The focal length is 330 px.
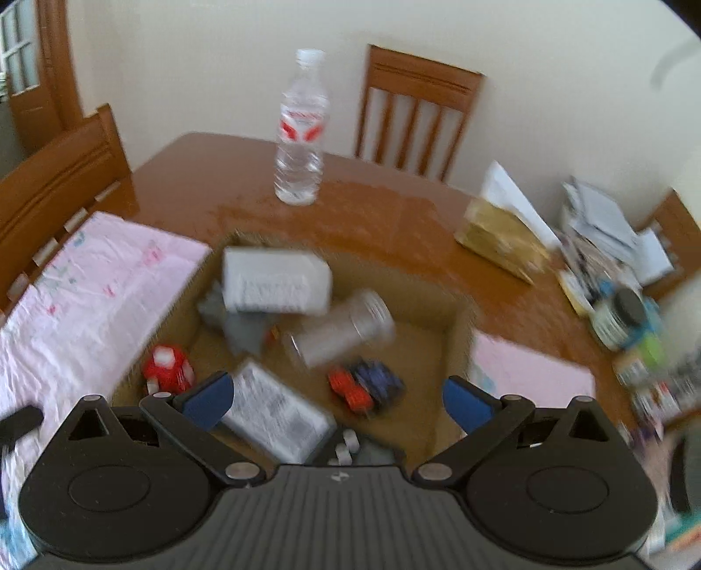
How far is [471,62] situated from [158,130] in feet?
4.670

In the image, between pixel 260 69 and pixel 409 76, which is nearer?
pixel 409 76

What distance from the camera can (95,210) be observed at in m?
0.412

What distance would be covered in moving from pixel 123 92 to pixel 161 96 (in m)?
0.295

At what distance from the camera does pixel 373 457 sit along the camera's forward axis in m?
0.241

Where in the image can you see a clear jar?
[344, 329]

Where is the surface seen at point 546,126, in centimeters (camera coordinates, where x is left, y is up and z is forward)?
(-72.3, 61.5, 85.9)

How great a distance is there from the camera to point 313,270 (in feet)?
0.849

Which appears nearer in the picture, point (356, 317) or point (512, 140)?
point (356, 317)

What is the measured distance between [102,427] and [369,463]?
0.216m

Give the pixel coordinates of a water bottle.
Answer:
(302, 132)

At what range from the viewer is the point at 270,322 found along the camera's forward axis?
10.81 inches

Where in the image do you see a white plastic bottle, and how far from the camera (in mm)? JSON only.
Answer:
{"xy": [276, 281], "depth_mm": 245}

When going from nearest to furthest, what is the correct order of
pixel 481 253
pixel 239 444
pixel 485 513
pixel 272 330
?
1. pixel 485 513
2. pixel 239 444
3. pixel 272 330
4. pixel 481 253

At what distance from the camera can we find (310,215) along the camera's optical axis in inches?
17.57

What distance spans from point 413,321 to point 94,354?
0.351 meters

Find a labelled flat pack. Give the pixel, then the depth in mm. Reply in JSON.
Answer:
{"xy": [276, 408], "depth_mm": 239}

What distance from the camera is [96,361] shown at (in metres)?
0.272

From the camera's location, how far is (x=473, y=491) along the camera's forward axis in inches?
1.89

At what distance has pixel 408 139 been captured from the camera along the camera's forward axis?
3.362 feet

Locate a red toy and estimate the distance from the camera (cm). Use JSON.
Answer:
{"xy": [169, 364], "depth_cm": 22.4}

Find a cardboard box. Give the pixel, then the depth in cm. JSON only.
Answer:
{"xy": [458, 325], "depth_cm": 30.5}

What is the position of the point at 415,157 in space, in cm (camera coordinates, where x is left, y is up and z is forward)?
(-27.2, 52.0, 108.7)
